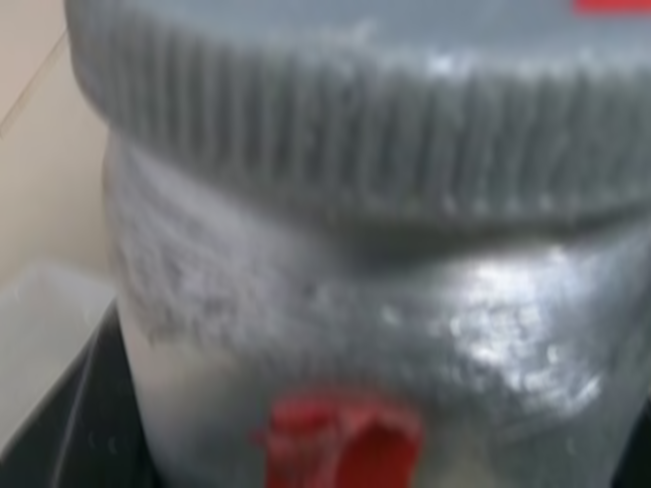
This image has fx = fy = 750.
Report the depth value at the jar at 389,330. 5.2 cm
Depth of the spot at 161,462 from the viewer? 6.1 cm
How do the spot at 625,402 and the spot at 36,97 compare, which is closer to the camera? the spot at 625,402
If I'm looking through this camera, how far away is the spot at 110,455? 6.2 cm
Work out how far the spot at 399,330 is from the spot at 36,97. 41.6 cm
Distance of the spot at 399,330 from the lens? 5.2 cm
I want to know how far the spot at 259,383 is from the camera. 5.4 cm
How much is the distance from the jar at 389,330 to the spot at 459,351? 0.5 cm
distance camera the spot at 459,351 5.3 cm
